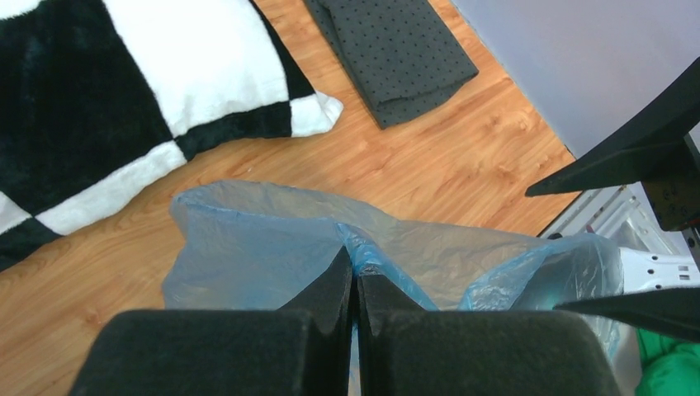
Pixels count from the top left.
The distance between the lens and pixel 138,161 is 38.0 centimeters.
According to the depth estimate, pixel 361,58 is 59.0 centimeters from the camera.
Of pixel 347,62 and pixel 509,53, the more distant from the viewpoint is pixel 509,53.
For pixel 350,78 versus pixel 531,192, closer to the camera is pixel 531,192.
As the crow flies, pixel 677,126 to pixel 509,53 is 61.9 centimeters.
